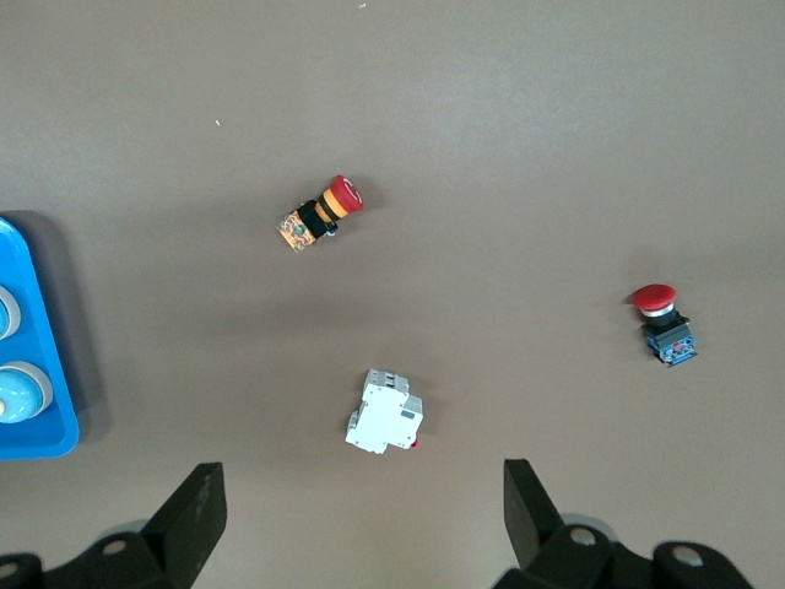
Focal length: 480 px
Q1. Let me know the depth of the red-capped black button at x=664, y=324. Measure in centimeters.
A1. 45.9 centimetres or so.

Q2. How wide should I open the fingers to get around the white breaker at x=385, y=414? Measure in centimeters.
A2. 6.4 centimetres, roughly.

